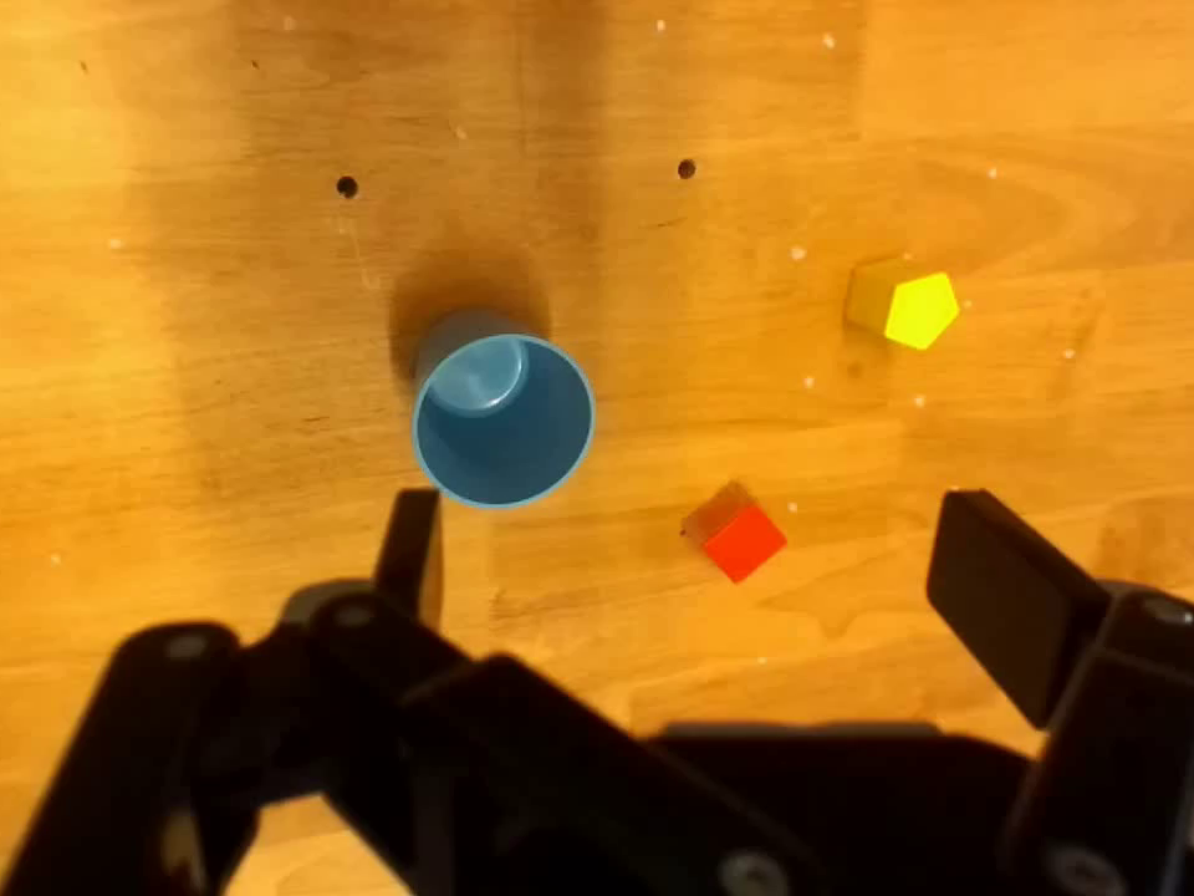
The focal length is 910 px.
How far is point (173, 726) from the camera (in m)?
0.09
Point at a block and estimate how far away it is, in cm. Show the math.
Position in the image: (902, 294)
Endpoints: (850, 280), (952, 320)
Span in pixels = sqrt((952 - 850)^2 + (320 - 280)^2) = 110 px
Physical span: about 5.6 cm
Distance from the camera = focal length * physical span / span in pixels = 910 * 5.6 / 110 = 46.3 cm
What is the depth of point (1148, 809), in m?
0.07
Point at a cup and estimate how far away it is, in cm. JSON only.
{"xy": [504, 406], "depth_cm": 48.0}
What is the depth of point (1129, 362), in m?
0.56
